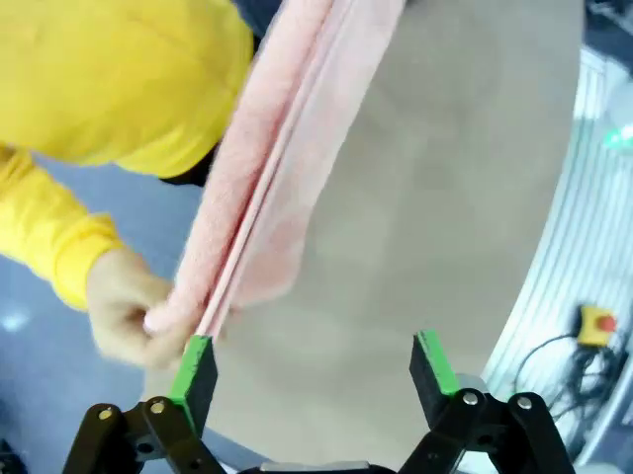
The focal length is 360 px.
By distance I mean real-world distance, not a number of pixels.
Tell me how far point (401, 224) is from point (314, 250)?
6.01 inches

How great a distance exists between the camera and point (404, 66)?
0.573 meters

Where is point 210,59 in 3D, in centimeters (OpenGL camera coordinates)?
(-17.2, 29.7, -51.4)

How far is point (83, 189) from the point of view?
1.753 meters

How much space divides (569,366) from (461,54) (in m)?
0.718

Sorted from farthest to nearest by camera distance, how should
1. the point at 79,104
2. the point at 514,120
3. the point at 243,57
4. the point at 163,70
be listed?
the point at 243,57
the point at 514,120
the point at 163,70
the point at 79,104

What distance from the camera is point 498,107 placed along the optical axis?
1.789 ft

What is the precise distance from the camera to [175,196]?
5.336ft

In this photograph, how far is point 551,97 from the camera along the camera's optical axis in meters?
0.524

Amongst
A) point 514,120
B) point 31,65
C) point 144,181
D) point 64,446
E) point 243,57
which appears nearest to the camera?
point 31,65

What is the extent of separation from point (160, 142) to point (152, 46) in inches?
6.98

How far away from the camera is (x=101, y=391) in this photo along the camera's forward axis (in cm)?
175.5

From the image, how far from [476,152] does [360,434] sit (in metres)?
0.545

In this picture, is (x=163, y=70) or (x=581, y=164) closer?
(x=163, y=70)

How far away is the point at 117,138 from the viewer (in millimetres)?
454

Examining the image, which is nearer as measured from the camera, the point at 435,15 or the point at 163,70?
the point at 163,70

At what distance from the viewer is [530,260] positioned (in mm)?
542

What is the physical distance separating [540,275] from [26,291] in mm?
2752

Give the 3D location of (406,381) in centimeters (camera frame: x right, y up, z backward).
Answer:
(15.8, -24.4, -58.4)

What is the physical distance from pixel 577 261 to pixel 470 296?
337 millimetres

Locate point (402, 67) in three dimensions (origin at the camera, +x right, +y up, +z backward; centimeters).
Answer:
(15.3, 31.1, -57.4)

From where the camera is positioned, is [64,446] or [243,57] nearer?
[243,57]

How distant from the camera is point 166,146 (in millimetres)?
566
